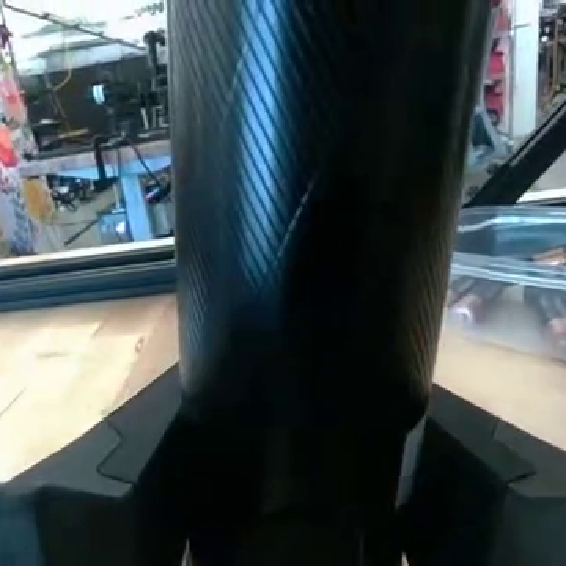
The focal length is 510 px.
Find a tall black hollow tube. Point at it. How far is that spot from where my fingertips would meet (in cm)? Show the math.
Where the fingertips would meet: pixel (288, 376), depth ≈ 11.0 cm
Tall black hollow tube: pixel (326, 85), depth ≈ 5.5 cm
Forward = object depth − fingertip depth = 5.5 − 11.0 = -5.5 cm
Right of the fingertips ≈ -0.1 cm
Down from the fingertips ≈ -4.1 cm
Total distance = √(forward² + right² + down²) = √((-5.5)² + (-0.1)² + (-4.1)²) = 6.9 cm
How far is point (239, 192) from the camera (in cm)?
6.1
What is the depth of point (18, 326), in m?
0.393
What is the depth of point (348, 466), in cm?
7.0
